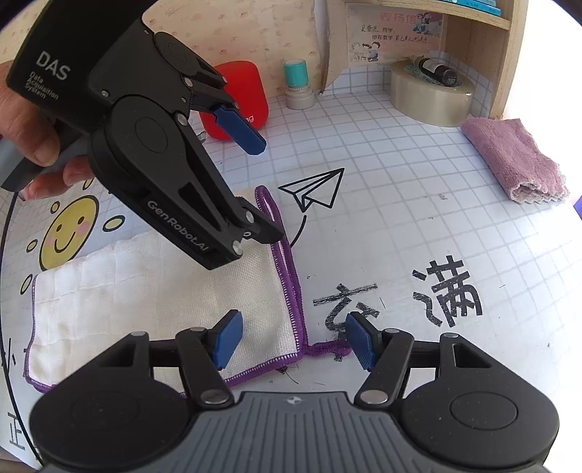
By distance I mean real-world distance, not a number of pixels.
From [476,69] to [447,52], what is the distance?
64 mm

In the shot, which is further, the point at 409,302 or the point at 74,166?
the point at 409,302

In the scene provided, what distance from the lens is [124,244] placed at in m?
0.215

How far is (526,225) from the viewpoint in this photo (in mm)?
181

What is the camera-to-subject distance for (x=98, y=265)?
20.7cm

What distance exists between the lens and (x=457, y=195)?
0.207 meters

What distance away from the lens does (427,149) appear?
0.241 m

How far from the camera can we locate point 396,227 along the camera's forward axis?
7.82 inches

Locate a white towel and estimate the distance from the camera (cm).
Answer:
(145, 287), 19.1 cm

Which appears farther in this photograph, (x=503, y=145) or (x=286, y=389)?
(x=503, y=145)

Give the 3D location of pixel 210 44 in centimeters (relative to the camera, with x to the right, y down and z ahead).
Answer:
(-10.1, -25.3, 24.5)

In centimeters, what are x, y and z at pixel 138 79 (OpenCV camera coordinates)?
(-6.8, -7.6, 8.6)

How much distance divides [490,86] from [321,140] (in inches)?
8.97

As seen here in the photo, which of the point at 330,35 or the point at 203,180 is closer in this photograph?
the point at 203,180

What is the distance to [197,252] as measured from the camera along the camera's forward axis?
4.60 inches

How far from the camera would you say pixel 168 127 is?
100mm

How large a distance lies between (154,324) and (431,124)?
344mm

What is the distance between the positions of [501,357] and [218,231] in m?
0.193
